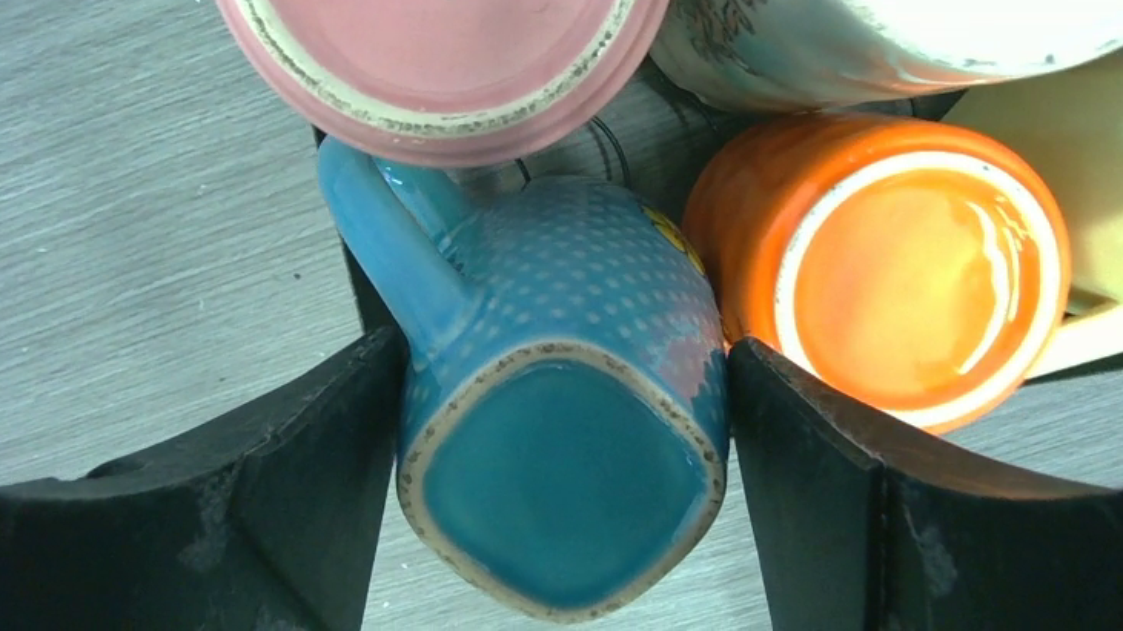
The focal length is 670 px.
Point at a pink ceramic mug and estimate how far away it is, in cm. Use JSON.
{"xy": [441, 16], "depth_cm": 11.7}
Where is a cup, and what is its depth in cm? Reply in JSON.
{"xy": [546, 289], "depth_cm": 11.7}
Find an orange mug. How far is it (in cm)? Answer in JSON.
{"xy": [874, 231], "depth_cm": 15.8}
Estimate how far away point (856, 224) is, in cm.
15.7
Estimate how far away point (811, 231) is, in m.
0.154
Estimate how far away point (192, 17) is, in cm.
24.6
